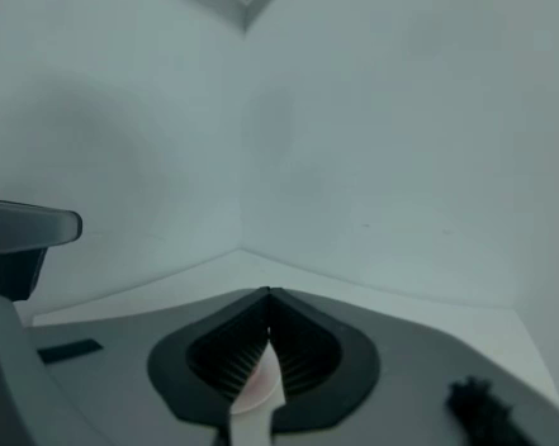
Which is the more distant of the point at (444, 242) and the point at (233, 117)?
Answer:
The point at (233, 117).
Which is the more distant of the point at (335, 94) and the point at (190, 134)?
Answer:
The point at (190, 134).
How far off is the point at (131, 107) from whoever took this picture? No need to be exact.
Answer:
32cm.
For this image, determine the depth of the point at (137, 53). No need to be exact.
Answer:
28cm.
